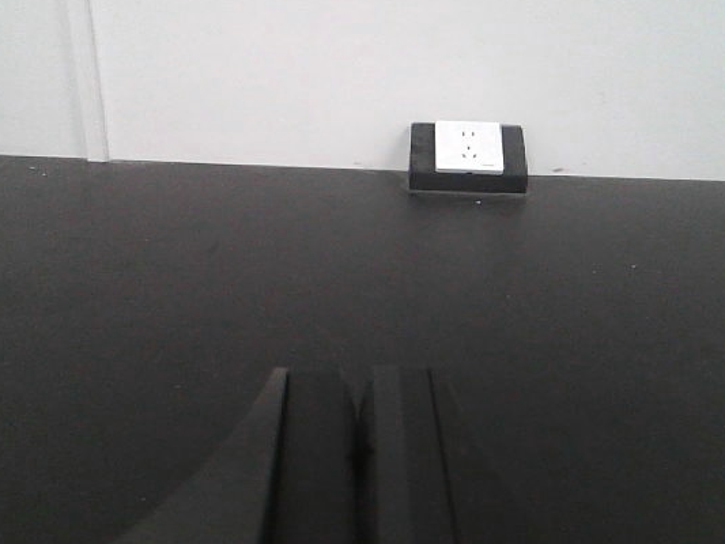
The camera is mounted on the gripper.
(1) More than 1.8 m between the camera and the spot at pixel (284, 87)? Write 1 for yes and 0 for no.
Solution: 0
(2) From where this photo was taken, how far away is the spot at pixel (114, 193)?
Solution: Its depth is about 0.771 m.
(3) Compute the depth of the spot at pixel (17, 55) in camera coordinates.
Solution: Around 0.838 m.
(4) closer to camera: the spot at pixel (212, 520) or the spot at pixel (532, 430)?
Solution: The spot at pixel (212, 520) sits closer.
